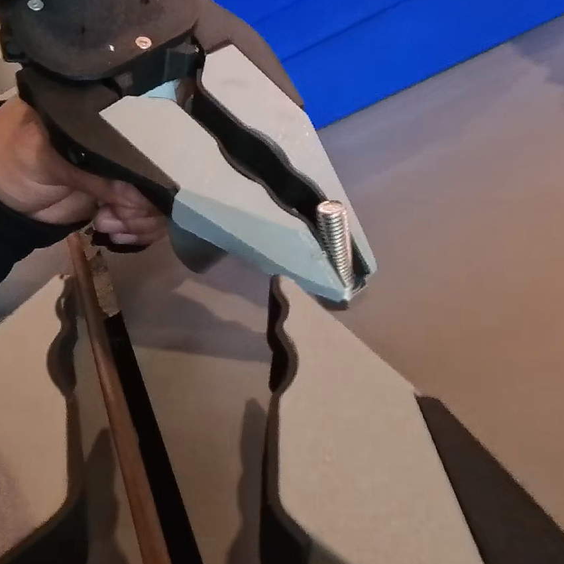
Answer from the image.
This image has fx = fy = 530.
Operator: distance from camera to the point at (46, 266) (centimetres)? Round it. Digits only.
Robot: 34
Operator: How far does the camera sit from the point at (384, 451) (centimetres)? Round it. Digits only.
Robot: 8
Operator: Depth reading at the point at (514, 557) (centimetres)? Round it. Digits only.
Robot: 7
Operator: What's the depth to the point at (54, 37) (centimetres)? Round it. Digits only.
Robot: 18
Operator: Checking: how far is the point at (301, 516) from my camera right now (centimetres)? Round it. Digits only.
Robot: 7
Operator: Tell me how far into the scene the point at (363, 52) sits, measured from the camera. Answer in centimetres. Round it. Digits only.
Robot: 33
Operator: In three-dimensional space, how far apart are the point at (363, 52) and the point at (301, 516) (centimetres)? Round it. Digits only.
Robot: 30
